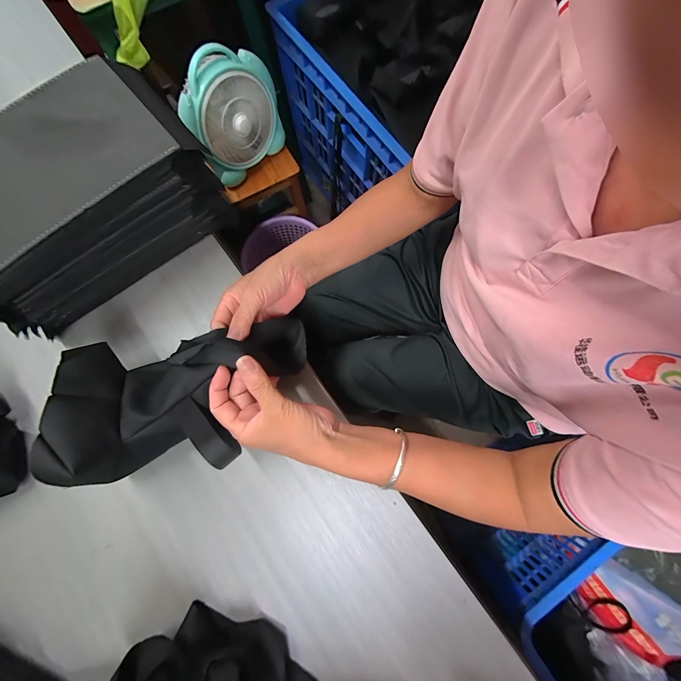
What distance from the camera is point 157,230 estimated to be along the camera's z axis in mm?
347

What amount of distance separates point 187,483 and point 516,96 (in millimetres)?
509

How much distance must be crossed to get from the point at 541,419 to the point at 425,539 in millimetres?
230

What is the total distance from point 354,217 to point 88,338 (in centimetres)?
39.8

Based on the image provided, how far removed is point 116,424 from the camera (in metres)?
0.298

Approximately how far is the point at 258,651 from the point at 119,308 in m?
0.451

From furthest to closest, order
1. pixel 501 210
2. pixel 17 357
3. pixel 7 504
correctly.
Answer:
pixel 17 357
pixel 7 504
pixel 501 210

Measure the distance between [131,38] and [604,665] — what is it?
5.172ft

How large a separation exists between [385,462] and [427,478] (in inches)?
1.64

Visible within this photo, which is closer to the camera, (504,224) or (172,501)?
(504,224)

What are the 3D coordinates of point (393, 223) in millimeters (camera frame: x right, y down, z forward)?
(70, -155, 387)

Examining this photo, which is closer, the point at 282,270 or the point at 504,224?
the point at 504,224

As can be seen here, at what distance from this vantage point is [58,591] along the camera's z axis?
34.9 centimetres

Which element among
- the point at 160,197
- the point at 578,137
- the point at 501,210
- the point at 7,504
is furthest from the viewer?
the point at 7,504

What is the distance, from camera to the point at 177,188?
1.059ft

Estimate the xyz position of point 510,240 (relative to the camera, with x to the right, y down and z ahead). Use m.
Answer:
(0.147, -0.087, 0.255)

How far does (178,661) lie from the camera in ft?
0.995

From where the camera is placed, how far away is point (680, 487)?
0.167 meters

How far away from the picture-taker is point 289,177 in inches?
31.31

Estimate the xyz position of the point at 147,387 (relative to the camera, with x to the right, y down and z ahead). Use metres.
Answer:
(-0.213, 0.051, 0.324)

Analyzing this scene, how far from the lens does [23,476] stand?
370 millimetres

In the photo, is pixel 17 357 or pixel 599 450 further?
pixel 17 357

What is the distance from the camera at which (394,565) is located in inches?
13.81
